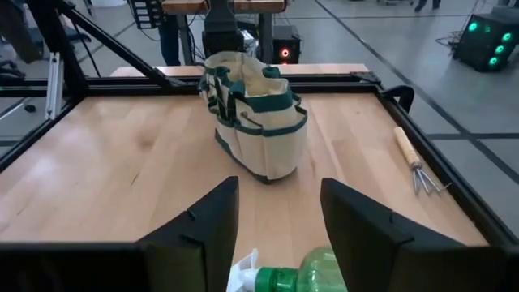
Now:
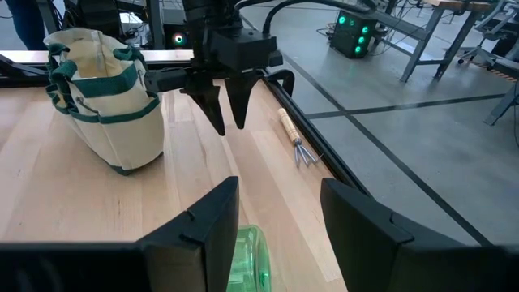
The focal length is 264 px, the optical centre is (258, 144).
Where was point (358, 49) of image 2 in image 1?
[493, 60]
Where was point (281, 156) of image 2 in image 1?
[397, 179]
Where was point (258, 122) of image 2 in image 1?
[370, 140]
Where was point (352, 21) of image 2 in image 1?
[488, 27]
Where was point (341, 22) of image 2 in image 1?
[472, 29]
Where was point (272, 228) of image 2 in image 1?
hidden
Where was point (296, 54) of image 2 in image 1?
[408, 68]
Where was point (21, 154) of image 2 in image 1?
[165, 149]
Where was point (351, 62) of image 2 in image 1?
[482, 76]
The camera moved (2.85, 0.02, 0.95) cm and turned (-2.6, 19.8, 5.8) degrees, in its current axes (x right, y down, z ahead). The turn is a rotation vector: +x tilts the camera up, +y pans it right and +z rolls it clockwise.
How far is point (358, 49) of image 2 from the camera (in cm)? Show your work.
Match in image 1: (493, 60)
Lens distortion: small
Corrected for the turn = (493, 60) rotated by (2.6, -19.8, -5.8) degrees = (358, 49)
Shift in x = 358 - 358 = 0 px, too small to triangulate
Depth ≈ 342.9 cm
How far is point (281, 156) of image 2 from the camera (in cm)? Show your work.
Match in image 1: (397, 179)
Lens distortion: small
Corrected for the turn = (397, 179) rotated by (2.6, -19.8, -5.8) degrees = (297, 155)
Shift in x = 297 - 281 = 16 px
Pixels from centre = 297 - 258 = 39 px
Depth = (focal length * move right - pixels from centre * move ahead) / shift = (264 * 2.85 - 39 * 0.95) / 16 = (752.4 - 37.05) / 16 = 715.35 / 16 = 44.7 cm
